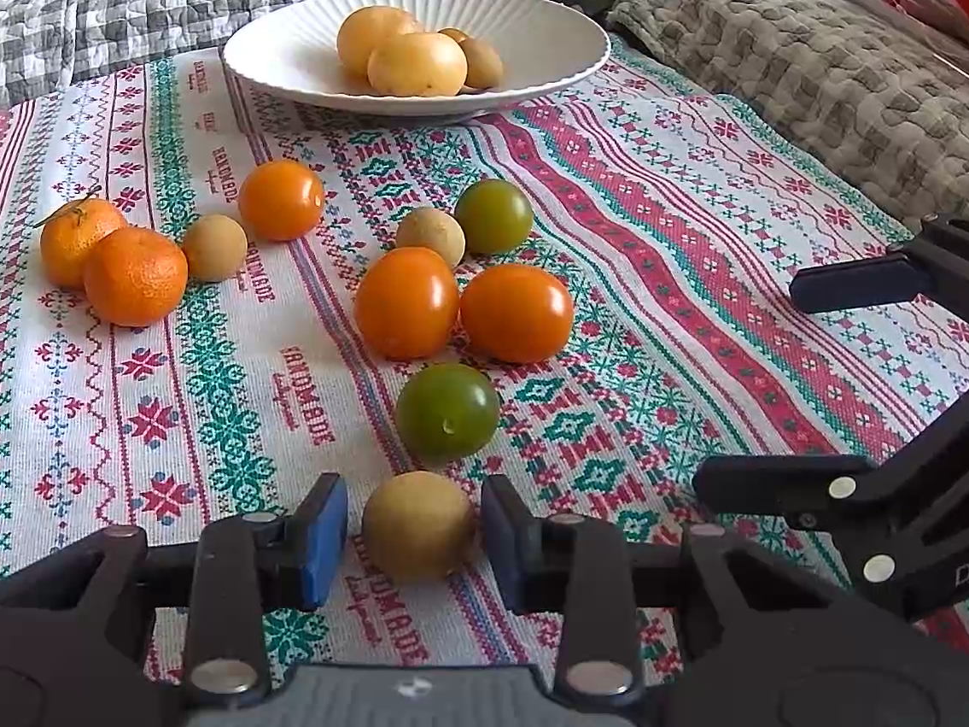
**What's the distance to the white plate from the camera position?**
340 mm.

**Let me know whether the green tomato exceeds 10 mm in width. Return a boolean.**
True

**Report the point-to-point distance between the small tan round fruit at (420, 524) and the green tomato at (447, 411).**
36 mm.

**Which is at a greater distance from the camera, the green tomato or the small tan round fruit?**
The green tomato.

